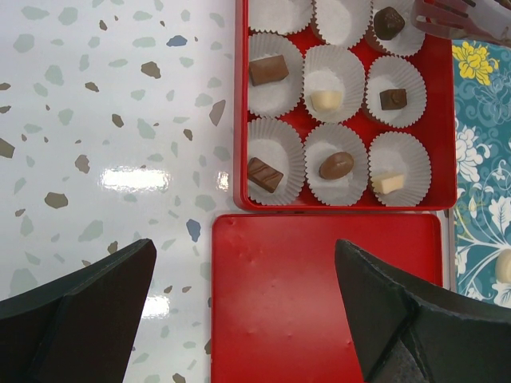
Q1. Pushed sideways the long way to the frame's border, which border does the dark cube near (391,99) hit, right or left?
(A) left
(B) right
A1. A

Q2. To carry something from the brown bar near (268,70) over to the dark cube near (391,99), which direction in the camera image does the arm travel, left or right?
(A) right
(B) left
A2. A

